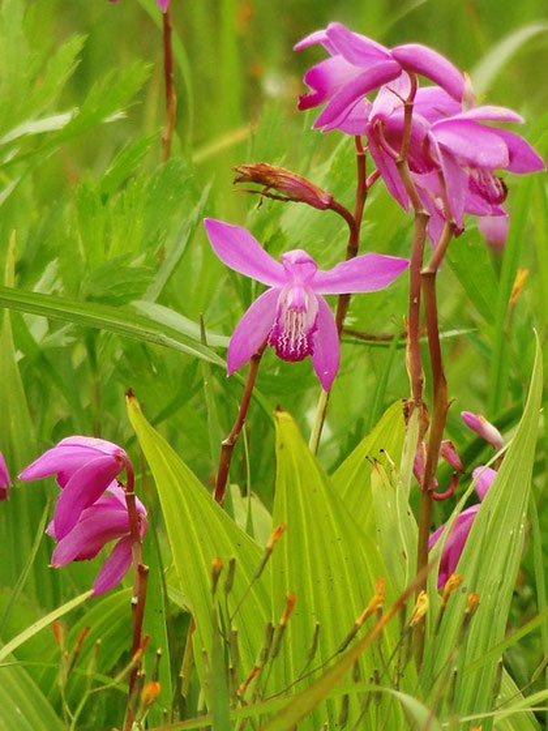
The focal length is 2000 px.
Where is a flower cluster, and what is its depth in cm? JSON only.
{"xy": [433, 131], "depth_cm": 49.2}
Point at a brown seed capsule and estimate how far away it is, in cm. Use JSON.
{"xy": [283, 184], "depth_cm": 51.1}
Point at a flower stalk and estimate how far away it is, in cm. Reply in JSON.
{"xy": [236, 427], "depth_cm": 51.6}
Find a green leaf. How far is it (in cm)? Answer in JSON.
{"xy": [493, 560], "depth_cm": 51.6}
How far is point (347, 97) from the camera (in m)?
0.50
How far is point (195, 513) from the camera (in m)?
0.51
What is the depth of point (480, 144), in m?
0.48
